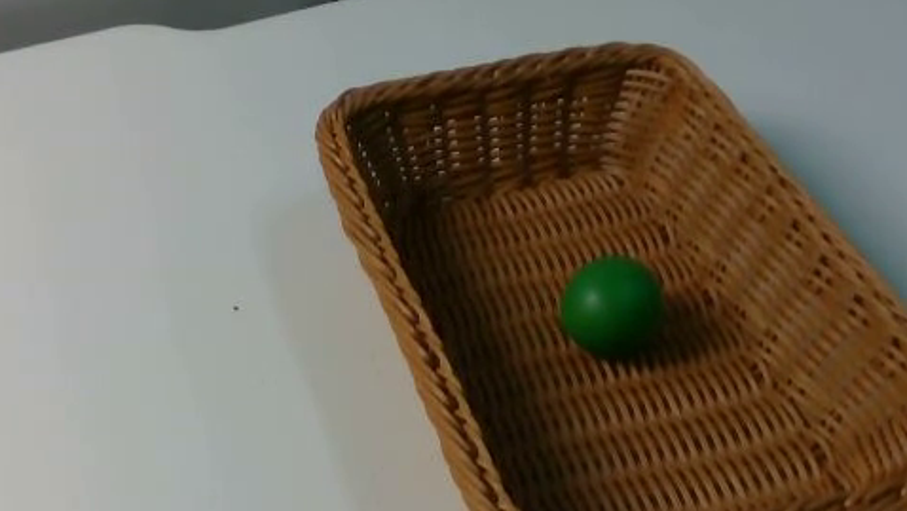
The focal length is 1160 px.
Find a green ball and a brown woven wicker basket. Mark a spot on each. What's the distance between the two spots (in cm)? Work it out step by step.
Green ball: pixel (611, 310), depth ≈ 50.2 cm
Brown woven wicker basket: pixel (767, 437), depth ≈ 49.5 cm
Gap in the image plane ≈ 8.4 cm
Depth gap = 50.2 - 49.5 = 0.7 cm
Distance = √(gap in the image plane² + depth gap²) = √(8.4² + 0.7²) = 8.4 cm
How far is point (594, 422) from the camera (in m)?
0.50
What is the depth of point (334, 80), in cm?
69.2
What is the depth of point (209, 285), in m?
0.58
